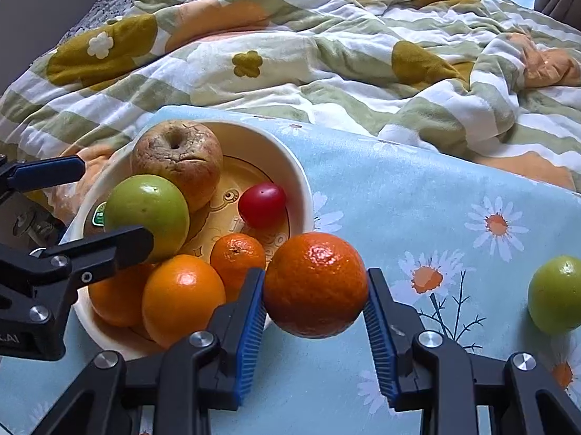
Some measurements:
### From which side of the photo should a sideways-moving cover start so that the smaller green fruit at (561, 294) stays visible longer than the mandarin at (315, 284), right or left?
Left

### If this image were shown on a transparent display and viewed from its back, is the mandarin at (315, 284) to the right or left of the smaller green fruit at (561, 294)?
Right

